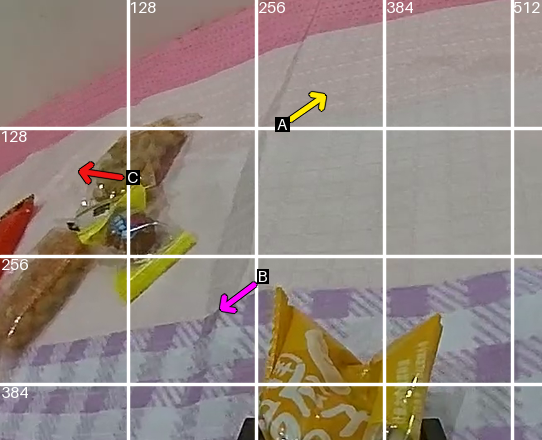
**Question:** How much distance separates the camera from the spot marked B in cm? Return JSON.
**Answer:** {"value_cm": 18.7}

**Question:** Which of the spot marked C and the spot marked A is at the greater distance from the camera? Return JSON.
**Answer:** {"value": "spot marked C"}

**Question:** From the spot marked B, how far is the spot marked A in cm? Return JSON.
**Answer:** {"value_cm": 15.0}

